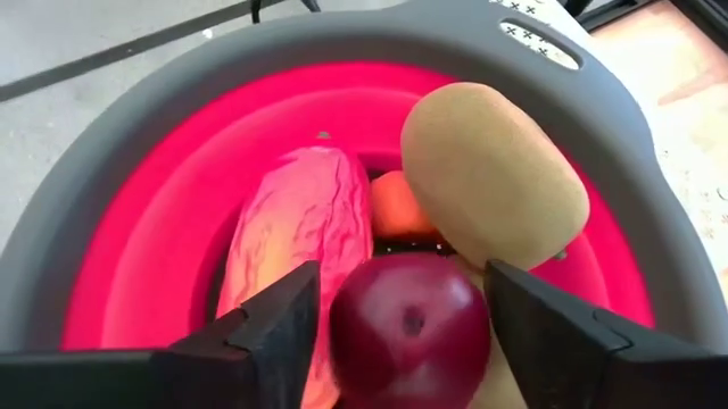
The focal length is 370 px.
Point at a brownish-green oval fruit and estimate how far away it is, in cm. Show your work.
Position in the image: (494, 181)
Edge pixels: (426, 97), (550, 256)
Size in pixels = sqrt((550 - 426)^2 + (256 - 97)^2) = 202 px
Actual size ≈ 6.6 cm
Distance from the camera = focal length * actual size / size in pixels = 370 * 6.6 / 202 = 12.1 cm
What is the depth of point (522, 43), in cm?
13.5
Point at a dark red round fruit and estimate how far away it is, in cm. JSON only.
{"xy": [411, 328], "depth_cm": 9.1}
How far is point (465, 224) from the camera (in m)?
0.119
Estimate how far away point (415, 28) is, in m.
0.134
